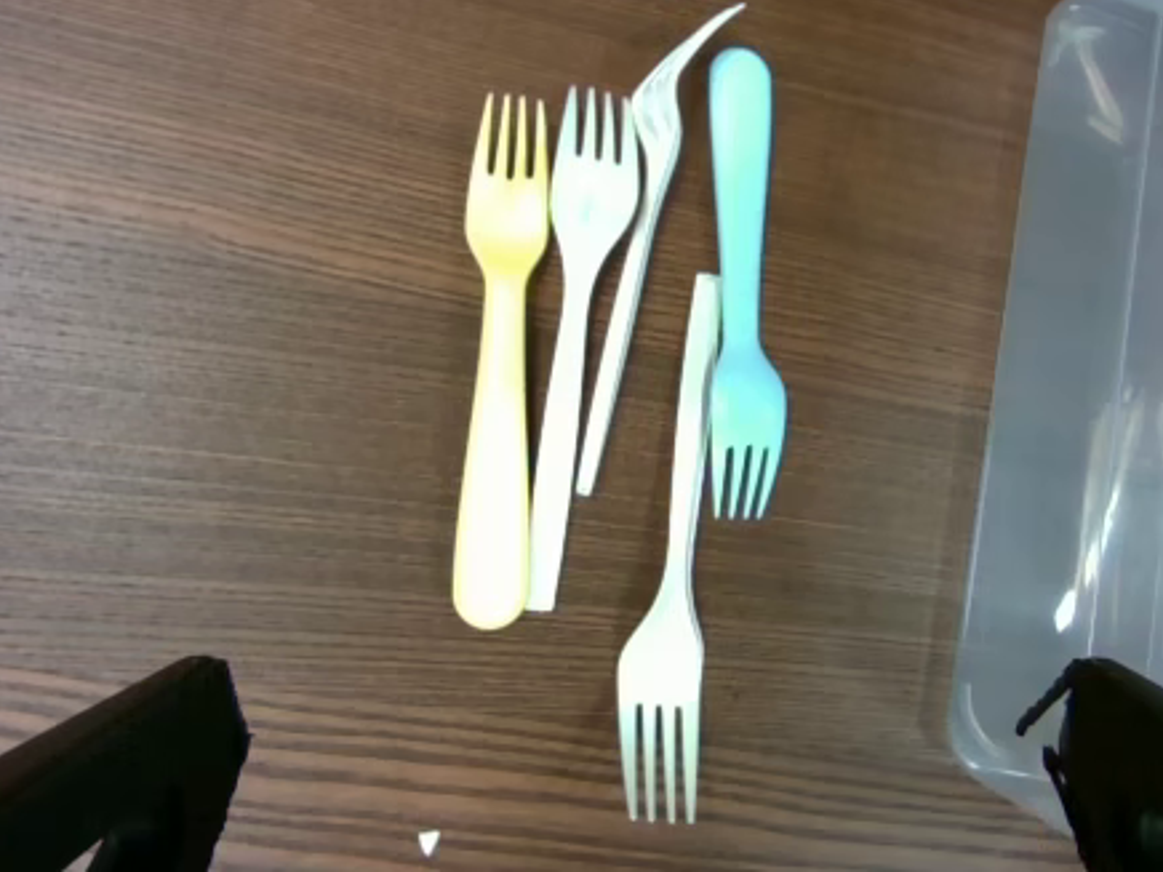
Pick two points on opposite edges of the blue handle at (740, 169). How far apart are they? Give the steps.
Actual size ≈ 10.0 cm
Endpoints: (740, 49), (740, 340)
Size in pixels = 340 - 49 = 291 px
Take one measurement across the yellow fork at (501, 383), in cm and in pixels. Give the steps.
Actual size ≈ 16.0 cm
Endpoints: (492, 628), (512, 114)
Size in pixels = sqrt((512 - 492)^2 + (628 - 114)^2) = 514 px
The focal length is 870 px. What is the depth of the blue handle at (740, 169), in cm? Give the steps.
Depth = focal length * actual size / size in pixels = 870 * 10.0 / 291 = 29.9 cm
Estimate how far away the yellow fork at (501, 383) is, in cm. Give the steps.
Depth = focal length * actual size / size in pixels = 870 * 16.0 / 514 = 27.1 cm
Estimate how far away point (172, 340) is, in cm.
24.3
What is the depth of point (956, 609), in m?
0.297
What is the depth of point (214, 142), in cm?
25.3
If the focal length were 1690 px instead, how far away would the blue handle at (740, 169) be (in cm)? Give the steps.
Depth = focal length * actual size / size in pixels = 1690 * 10.0 / 291 = 58.1 cm
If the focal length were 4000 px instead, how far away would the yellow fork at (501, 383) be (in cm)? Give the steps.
Depth = focal length * actual size / size in pixels = 4000 * 16.0 / 514 = 124.5 cm
